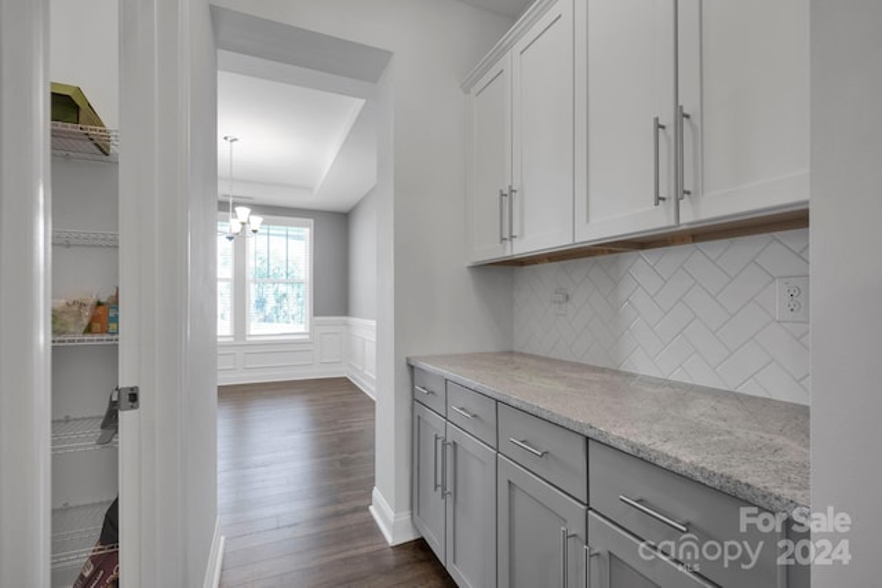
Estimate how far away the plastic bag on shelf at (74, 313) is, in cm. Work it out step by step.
Opposite edges: (52, 305), (95, 305)
True size ≈ 16.1 cm
Size in pixels = 95 - 52 = 43 px
Focal length ≈ 390 px
Distance = focal length · true size / size in pixels = 390 · 16.1 / 43 = 146.0 cm
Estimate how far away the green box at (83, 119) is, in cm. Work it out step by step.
Opposite edges: (54, 82), (104, 156)
True size ≈ 30.6 cm
Size in pixels = √((104 - 54)² + (156 - 82)²) = 89 px
Distance = focal length · true size / size in pixels = 390 · 30.6 / 89 = 134.1 cm
